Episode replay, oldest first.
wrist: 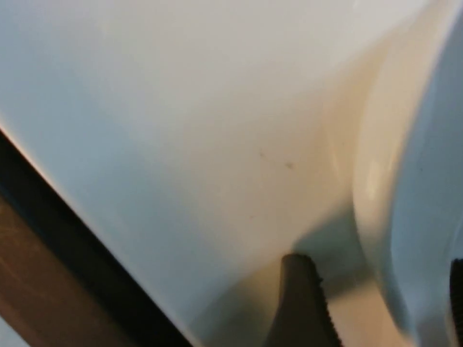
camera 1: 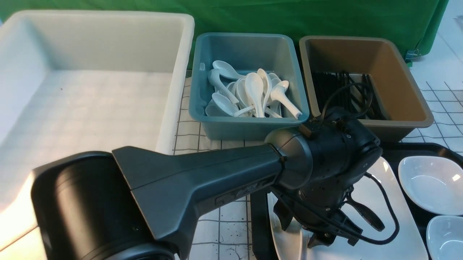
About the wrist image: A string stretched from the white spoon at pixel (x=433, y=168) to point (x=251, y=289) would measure 55 millimetres.
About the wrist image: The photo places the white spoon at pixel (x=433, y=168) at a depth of 104 millimetres.
